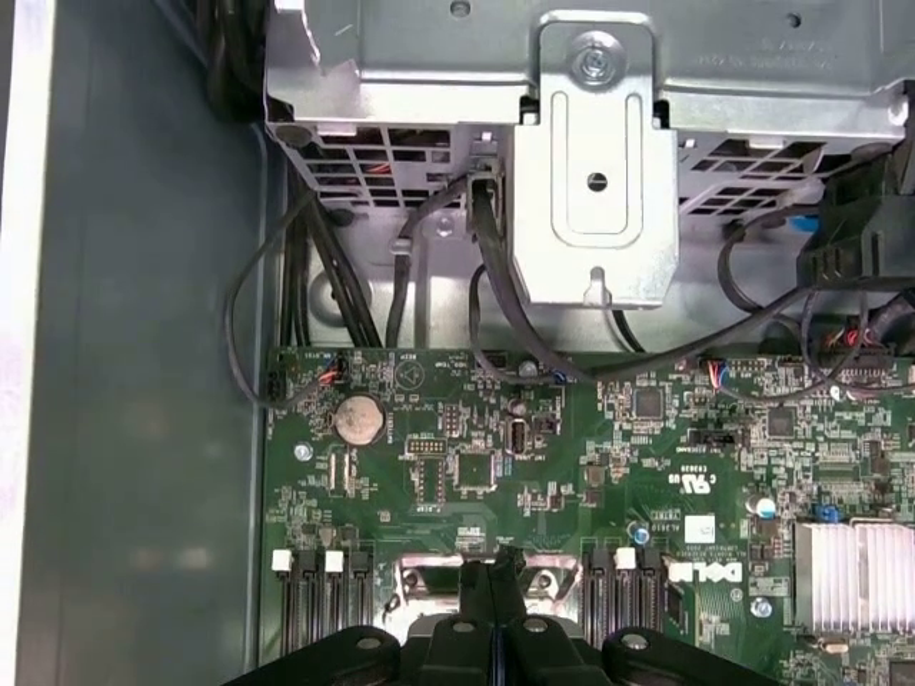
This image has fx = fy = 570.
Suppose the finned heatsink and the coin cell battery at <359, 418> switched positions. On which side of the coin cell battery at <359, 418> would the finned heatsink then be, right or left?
left
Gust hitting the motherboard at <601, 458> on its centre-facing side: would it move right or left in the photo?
right
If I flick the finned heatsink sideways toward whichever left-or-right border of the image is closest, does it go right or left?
right
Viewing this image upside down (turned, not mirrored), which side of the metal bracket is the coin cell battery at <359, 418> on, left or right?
right
